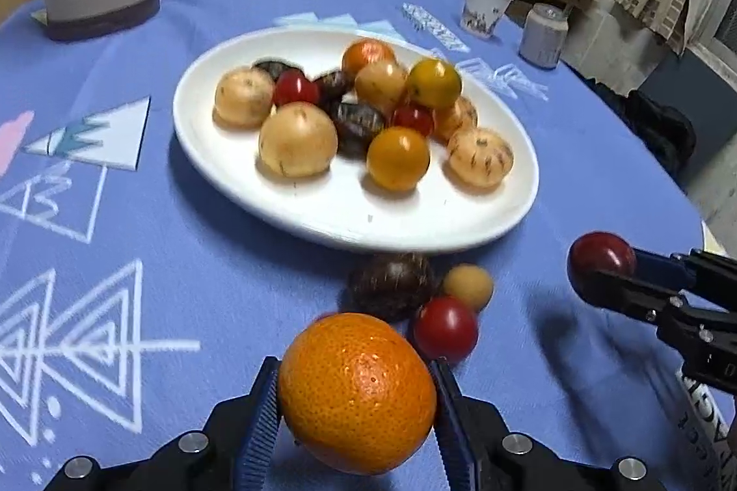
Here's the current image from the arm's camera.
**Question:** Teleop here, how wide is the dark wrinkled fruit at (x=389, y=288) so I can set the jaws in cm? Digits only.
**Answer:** 4.0

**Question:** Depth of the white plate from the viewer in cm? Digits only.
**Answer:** 22.5

